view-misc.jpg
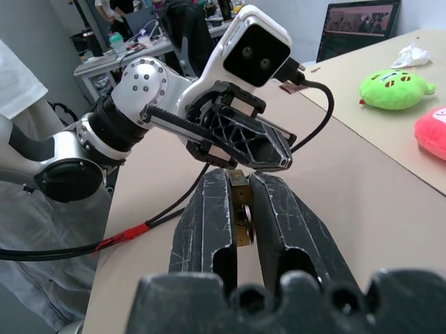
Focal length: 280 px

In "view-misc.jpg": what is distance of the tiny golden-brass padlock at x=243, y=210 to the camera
9.3 cm
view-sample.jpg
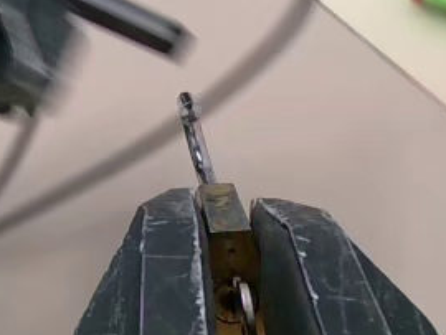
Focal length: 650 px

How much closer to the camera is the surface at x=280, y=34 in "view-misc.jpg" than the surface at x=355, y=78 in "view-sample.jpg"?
22.8 cm
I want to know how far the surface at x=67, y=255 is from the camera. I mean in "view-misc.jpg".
31.7 cm
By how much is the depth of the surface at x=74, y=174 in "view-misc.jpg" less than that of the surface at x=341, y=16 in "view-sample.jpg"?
21.1 cm
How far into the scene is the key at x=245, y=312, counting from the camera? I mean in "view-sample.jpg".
8.9 cm
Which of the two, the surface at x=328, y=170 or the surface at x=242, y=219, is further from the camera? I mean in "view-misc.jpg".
the surface at x=328, y=170
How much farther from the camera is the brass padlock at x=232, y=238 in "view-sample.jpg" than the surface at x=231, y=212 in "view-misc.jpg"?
2.3 cm
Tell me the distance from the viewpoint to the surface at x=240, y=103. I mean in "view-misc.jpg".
19.8 cm
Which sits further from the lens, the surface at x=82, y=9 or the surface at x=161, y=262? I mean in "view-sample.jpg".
the surface at x=82, y=9
